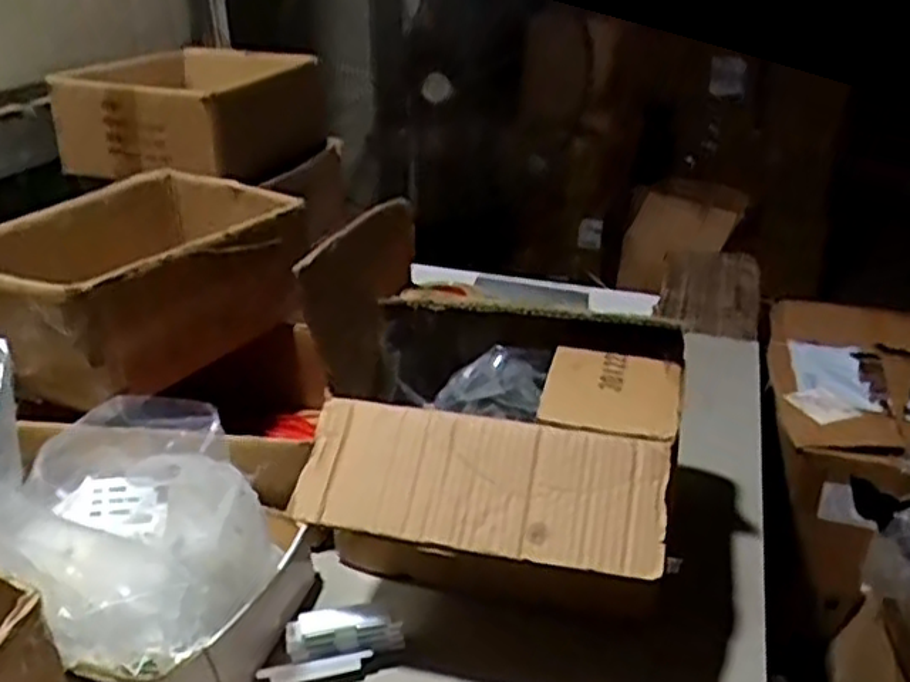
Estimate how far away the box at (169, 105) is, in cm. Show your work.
Edges: (51, 112), (326, 115)
Physical size ~ 37.6 cm
Apparent size = sqrt((326 - 51)**2 + (115 - 112)**2) = 275 px
Focal length ~ 840 px
Depth = focal length * physical size / apparent size = 840 * 37.6 / 275 = 114.9 cm
